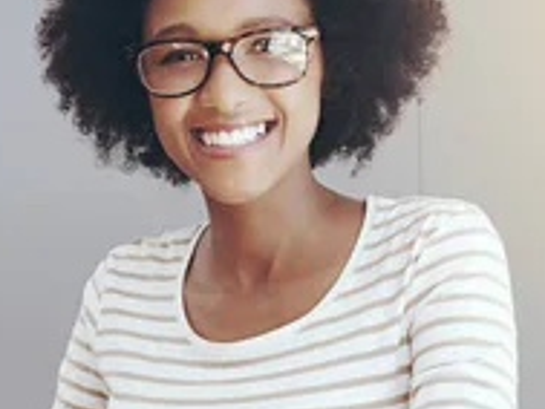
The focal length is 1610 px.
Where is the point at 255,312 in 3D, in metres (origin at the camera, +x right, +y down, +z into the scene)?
(-0.02, 0.10, 1.43)

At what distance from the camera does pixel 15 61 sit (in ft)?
10.8

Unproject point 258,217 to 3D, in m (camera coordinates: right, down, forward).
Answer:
(-0.01, 0.01, 1.47)

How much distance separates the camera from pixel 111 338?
1.46m

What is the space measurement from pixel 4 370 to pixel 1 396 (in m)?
0.05

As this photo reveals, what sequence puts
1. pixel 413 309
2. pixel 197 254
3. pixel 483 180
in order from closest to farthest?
pixel 413 309 < pixel 197 254 < pixel 483 180

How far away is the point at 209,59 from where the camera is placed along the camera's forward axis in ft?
4.67

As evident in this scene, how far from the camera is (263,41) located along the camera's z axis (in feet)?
4.67

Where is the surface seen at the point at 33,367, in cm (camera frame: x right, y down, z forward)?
(-47, 32, 316)

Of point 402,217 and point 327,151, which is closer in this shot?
point 402,217

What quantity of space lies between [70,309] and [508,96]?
98cm

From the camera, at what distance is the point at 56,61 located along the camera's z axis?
5.57ft

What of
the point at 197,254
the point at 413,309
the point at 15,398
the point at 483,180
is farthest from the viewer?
the point at 15,398

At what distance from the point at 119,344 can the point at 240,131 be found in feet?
0.73

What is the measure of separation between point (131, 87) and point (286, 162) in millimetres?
293

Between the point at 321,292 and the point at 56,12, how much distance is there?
1.55 feet

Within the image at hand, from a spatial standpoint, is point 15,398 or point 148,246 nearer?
point 148,246

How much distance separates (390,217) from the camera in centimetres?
141

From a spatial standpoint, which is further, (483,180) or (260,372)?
(483,180)

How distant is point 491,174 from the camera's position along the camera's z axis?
2660 mm

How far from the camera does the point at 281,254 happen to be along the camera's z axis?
1.46m

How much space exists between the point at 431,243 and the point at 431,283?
1.7 inches

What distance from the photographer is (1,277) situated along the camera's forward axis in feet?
10.7
